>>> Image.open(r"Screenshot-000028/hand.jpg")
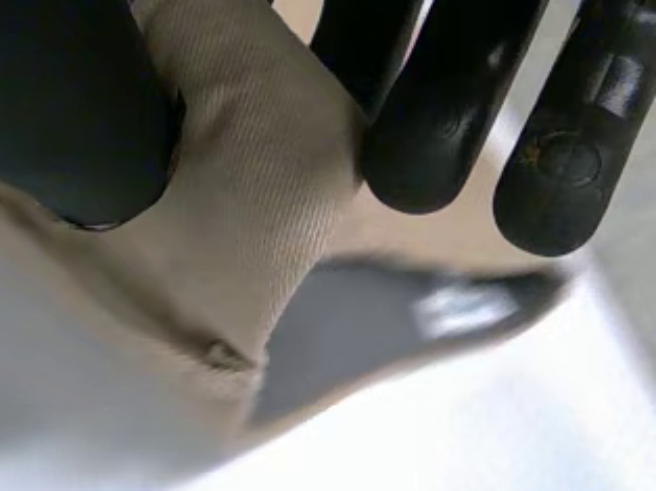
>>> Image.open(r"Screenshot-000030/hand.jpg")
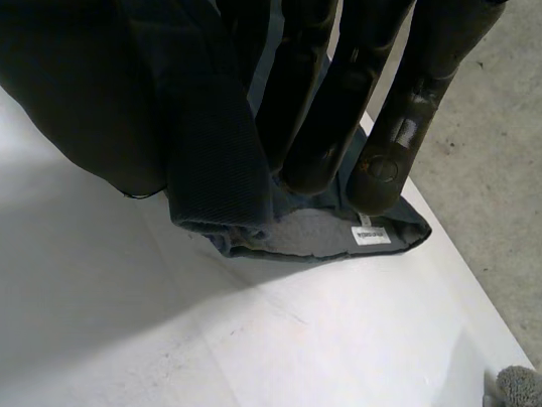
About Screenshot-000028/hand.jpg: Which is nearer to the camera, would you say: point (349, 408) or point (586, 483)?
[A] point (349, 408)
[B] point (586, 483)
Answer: A
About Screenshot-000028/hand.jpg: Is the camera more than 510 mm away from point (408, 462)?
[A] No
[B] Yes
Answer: A
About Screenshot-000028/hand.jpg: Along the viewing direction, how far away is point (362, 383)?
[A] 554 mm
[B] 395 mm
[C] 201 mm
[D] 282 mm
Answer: D
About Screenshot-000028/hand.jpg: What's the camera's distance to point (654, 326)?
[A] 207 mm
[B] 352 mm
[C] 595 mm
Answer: C
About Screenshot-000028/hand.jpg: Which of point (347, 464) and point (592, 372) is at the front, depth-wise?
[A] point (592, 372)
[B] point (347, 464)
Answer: B
